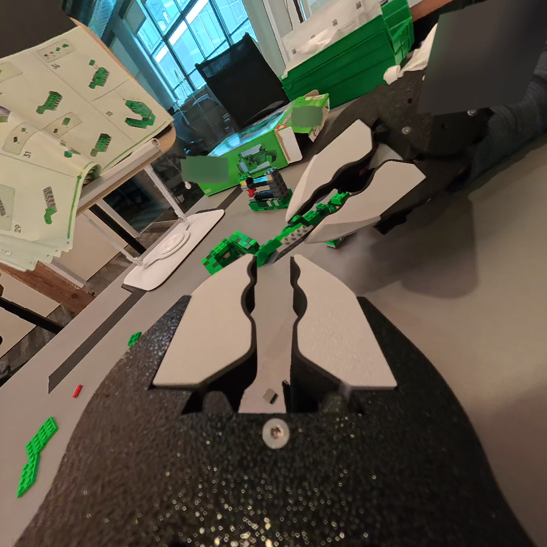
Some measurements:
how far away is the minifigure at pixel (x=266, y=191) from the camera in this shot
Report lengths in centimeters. 39.0cm
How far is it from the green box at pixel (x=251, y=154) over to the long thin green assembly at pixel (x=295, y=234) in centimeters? 41.5cm
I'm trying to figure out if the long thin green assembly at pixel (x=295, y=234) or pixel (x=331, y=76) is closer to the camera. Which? The long thin green assembly at pixel (x=295, y=234)
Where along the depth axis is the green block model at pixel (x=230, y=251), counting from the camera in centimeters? 32.4cm
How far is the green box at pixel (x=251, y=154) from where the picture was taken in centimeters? 50.4cm
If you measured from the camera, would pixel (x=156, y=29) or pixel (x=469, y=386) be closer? Pixel (x=469, y=386)
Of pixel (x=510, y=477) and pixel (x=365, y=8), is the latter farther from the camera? Yes
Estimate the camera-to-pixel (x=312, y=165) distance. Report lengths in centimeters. 17.7cm
